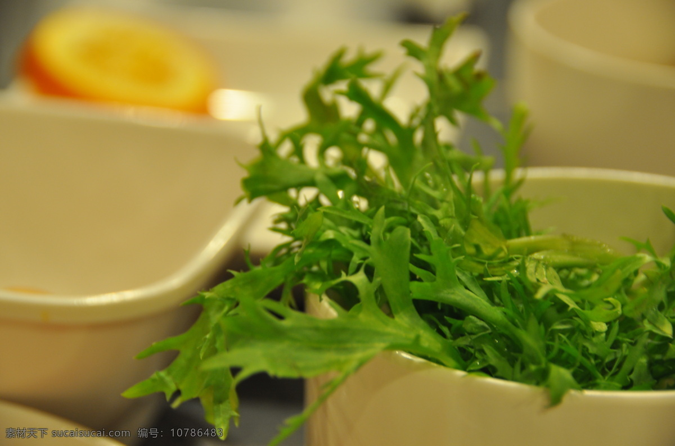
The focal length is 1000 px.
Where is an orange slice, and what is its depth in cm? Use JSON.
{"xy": [116, 60], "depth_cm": 37.5}
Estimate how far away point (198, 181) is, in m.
0.308
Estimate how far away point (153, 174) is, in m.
0.311
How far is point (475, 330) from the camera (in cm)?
20.7
